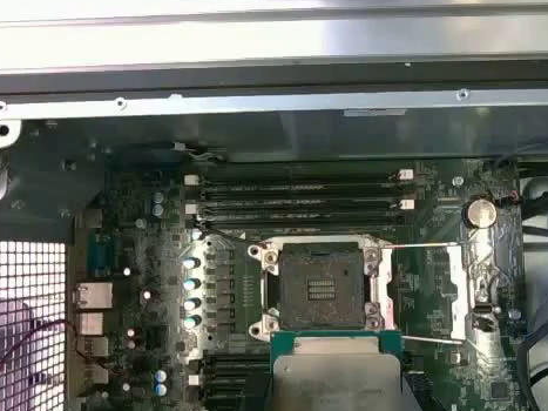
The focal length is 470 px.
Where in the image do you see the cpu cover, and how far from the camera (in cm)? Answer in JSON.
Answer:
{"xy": [459, 309], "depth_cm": 27.0}

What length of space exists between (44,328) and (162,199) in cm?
11.1

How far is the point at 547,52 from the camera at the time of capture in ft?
0.60

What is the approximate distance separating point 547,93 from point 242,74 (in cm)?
12.2

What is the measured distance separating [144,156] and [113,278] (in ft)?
0.28

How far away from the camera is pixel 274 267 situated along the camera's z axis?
0.33m

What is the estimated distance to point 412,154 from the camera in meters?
0.32

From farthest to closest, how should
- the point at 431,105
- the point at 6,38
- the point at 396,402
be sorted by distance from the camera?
1. the point at 6,38
2. the point at 431,105
3. the point at 396,402

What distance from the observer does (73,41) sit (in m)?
0.20

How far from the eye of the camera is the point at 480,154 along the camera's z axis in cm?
31.9

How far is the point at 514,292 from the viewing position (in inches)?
12.28

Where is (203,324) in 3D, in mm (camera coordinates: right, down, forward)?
(-49, 84, 330)

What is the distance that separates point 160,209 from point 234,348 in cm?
11.0

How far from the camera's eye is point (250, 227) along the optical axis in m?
0.33

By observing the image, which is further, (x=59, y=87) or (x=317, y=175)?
(x=317, y=175)

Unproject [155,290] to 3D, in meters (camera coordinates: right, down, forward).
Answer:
(-0.083, 0.060, 0.334)

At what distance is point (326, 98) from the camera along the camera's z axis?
186 mm

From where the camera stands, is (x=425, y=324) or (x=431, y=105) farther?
(x=425, y=324)
